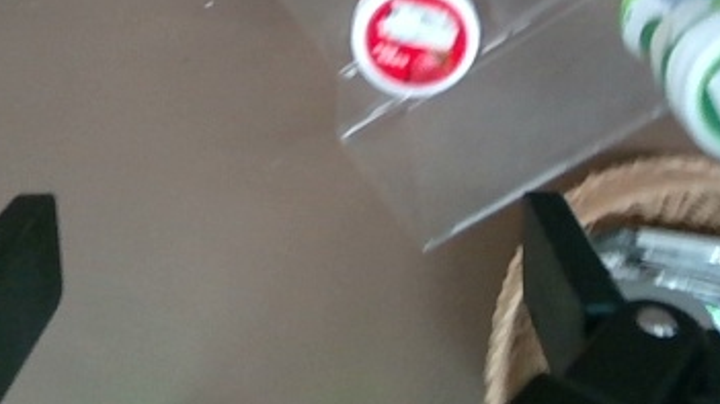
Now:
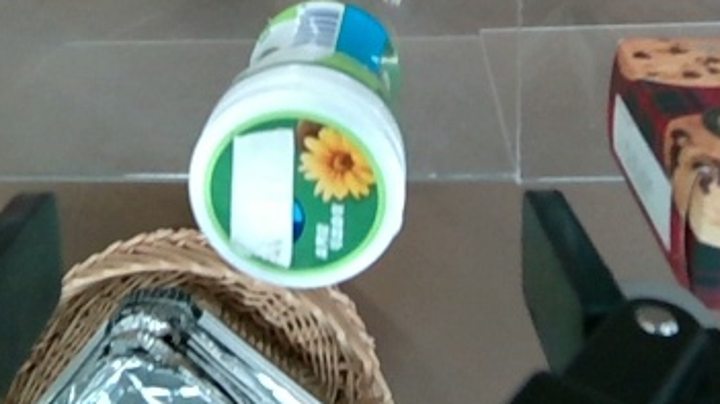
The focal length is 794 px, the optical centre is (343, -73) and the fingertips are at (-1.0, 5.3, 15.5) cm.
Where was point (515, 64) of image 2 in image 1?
out of view
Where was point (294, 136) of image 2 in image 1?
out of view
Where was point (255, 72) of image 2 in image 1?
[682, 38]
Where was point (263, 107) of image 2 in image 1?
[714, 54]
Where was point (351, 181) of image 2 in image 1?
out of view
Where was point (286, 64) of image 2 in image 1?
[699, 22]
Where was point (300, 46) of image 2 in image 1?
[679, 5]
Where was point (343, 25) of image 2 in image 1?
out of view
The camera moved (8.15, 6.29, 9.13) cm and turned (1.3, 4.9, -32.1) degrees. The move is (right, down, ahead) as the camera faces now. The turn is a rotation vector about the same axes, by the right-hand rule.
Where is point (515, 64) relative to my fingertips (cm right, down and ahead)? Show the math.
Match in image 1: out of view, so can't triangulate
Depth by eye ≈ 27.5 cm
Right of the camera = (x − centre x) × depth / focal length = (515 − 343) × 27.5 / 794 = 6.0 cm
Down from the camera = (y − centre y) × depth / focal length = (64 − (-73)) × 27.5 / 794 = 4.7 cm
From the fingertips = (right, down, depth) − fingertips = (6.0, 4.7, 27.5) − (-1.0, 5.3, 15.5) = (7.0, -0.6, 12.0) cm
Would closing now pinch that exact spot? no
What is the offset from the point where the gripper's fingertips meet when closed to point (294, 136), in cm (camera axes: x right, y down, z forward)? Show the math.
Match in image 1: out of view, so can't triangulate
Depth by eye ≈ 19.2 cm
Right of the camera = (x − centre x) × depth / focal length = (294 − 343) × 19.2 / 794 = -1.2 cm
Down from the camera = (y − centre y) × depth / focal length = (136 − (-73)) × 19.2 / 794 = 5.1 cm
From the fingertips = (right, down, depth) − fingertips = (-1.2, 5.1, 19.2) − (-1.0, 5.3, 15.5) = (-0.2, -0.2, 3.7) cm
Would closing now pinch that exact spot? no
